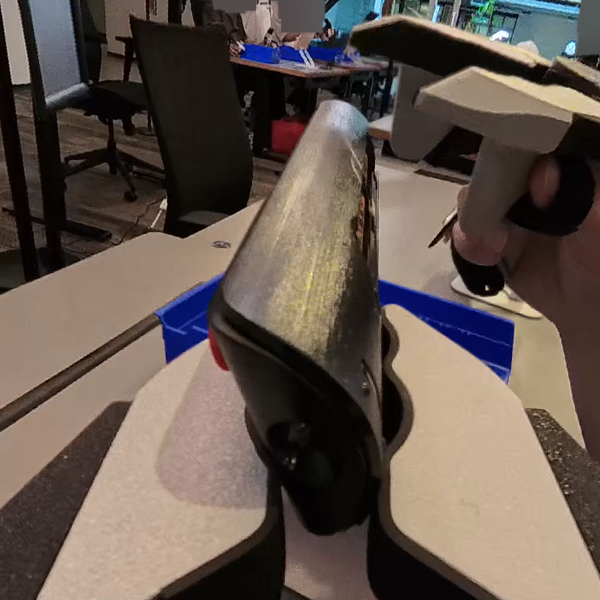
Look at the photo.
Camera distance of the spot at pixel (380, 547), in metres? about 0.069 metres
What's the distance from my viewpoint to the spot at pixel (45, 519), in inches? about 2.8 inches
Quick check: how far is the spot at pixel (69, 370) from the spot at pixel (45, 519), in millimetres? about 495 millimetres
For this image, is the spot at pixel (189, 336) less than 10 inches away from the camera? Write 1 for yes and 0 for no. 0
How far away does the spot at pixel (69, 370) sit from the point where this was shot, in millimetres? about 528 millimetres
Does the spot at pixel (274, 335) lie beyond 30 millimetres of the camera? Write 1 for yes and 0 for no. 1
